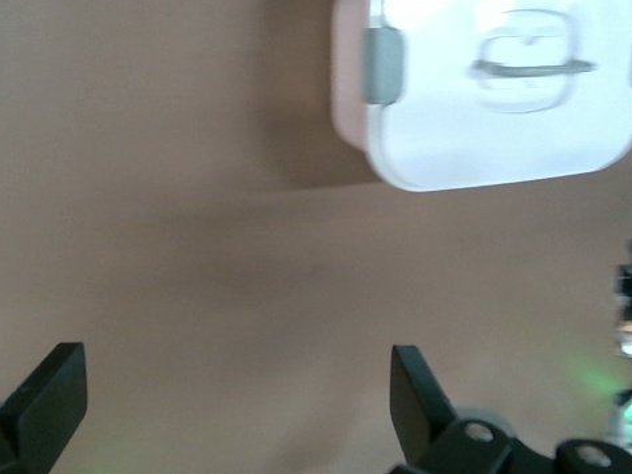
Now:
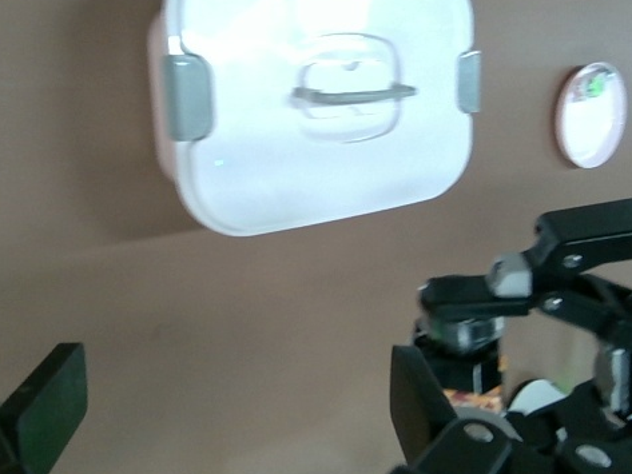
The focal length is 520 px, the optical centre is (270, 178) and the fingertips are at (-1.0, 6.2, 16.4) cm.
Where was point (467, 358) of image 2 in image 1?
out of view
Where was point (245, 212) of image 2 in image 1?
[423, 171]
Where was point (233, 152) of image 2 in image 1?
[418, 116]
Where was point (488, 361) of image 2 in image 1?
out of view
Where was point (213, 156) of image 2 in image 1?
[401, 119]
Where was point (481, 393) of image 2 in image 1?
out of view
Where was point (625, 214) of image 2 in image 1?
out of view
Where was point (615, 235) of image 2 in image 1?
out of view
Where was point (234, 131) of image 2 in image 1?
[421, 97]
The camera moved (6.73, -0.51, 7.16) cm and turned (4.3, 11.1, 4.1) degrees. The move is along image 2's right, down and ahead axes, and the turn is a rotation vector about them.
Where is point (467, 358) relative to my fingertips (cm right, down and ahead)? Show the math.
Same point in image 1: out of view, so can't triangulate
Depth by eye ≈ 21.7 cm
Right of the camera = (x - centre x) × depth / focal length = (467 - 270) × 21.7 / 520 = 8.2 cm
Down from the camera = (y - centre y) × depth / focal length = (358 - 178) × 21.7 / 520 = 7.5 cm
Offset = (right, down, depth) - fingertips = (8.2, 7.5, 21.7) - (-1.0, 6.2, 16.4) = (9.2, 1.3, 5.3) cm
Would the fingertips close on that exact spot? no
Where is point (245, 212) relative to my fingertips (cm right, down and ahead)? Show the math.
Same point in image 1: (423, 171)
Lens distortion: small
With the camera's turn undone = (423, 171) rotated by (-4.3, -11.1, -4.1) degrees = (319, 203)
Shift in x = 319 - 245 = 74 px
Pixels from centre = 319 - 270 = 49 px
Depth = (focal length × move right - pixels from centre × move ahead) / shift = (520 × 6.73 - 49 × 7.16) / 74 = (3499.6 - 350.84) / 74 = 3148.76 / 74 = 42.6 cm
Right of the camera = (x - centre x) × depth / focal length = (245 - 270) × 42.6 / 520 = -2.0 cm
Down from the camera = (y - centre y) × depth / focal length = (212 - 178) × 42.6 / 520 = 2.8 cm
Offset = (right, down, depth) - fingertips = (-2.0, 2.8, 42.6) - (-1.0, 6.2, 16.4) = (-1.0, -3.4, 26.2) cm
Would the fingertips close on that exact spot? no
